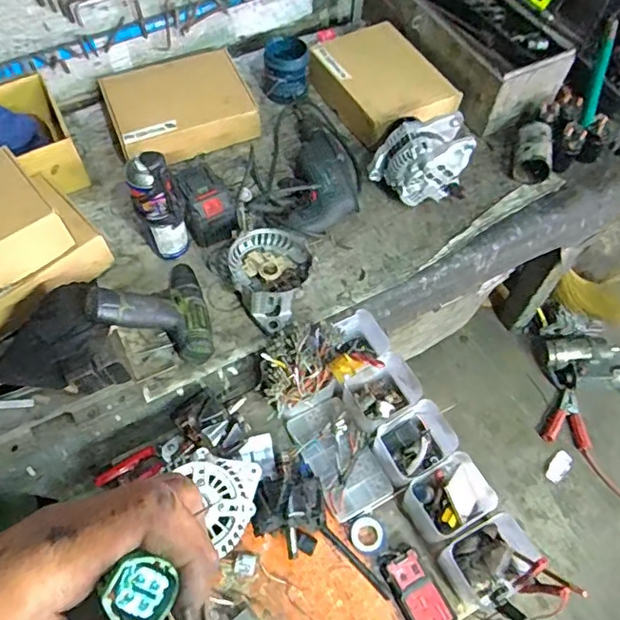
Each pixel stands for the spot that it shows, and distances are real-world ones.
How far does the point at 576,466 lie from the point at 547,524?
0.184m

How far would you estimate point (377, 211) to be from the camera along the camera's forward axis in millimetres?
1018

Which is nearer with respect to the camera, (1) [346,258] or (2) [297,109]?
(1) [346,258]

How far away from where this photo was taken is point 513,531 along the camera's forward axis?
72.2cm

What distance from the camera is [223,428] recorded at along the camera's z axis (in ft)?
2.585

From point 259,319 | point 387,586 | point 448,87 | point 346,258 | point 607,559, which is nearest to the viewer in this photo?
point 387,586

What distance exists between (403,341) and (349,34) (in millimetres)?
728

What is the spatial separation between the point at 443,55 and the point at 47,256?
2.795 ft

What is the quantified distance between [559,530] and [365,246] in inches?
34.95

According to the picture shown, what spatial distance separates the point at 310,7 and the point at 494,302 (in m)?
0.913

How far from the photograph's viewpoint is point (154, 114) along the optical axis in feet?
3.353

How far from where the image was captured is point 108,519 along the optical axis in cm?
18.2

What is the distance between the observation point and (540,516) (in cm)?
130.7

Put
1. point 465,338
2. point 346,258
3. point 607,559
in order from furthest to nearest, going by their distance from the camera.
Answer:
point 465,338, point 607,559, point 346,258

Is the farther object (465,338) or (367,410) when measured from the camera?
(465,338)

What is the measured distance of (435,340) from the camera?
147.4cm

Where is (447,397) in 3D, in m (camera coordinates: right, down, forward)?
(0.379, 0.243, 1.463)

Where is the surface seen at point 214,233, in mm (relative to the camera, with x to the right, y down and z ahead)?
(-171, -137, 948)

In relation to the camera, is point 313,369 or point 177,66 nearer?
point 313,369

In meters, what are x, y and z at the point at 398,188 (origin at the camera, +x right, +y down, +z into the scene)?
(0.164, -0.224, 0.981)

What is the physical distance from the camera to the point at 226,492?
27.71 inches

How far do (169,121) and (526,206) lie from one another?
71.3 cm

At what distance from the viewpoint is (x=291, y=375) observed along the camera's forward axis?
2.609ft
